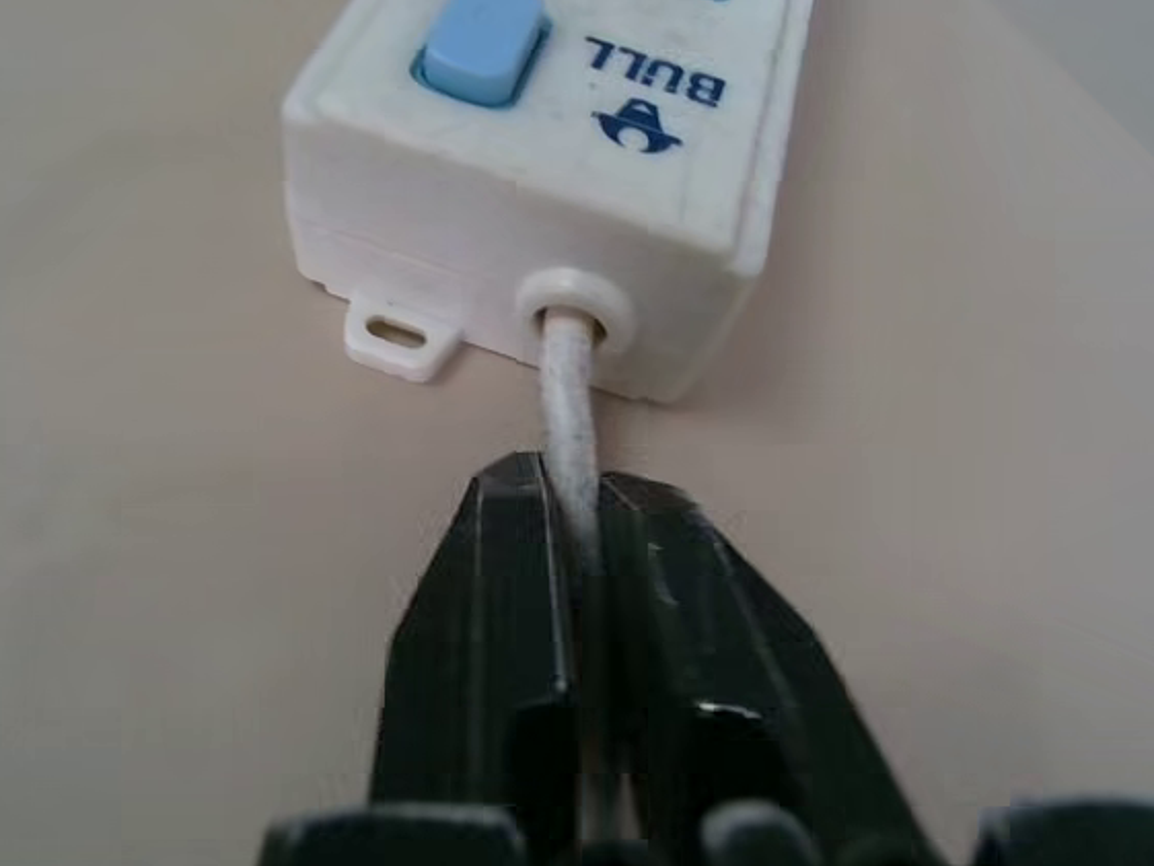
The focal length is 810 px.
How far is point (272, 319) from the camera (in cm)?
12.3
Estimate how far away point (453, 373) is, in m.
0.124
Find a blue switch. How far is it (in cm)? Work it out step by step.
Position in the image: (480, 35)
Endpoints: (435, 18), (530, 64)
Size in the image = √((530 - 435)² + (64 - 18)²) = 106 px
Physical size ≈ 1.3 cm
Depth = focal length · physical size / size in the image = 810 · 1.3 / 106 = 9.9 cm
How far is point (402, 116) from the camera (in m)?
0.099
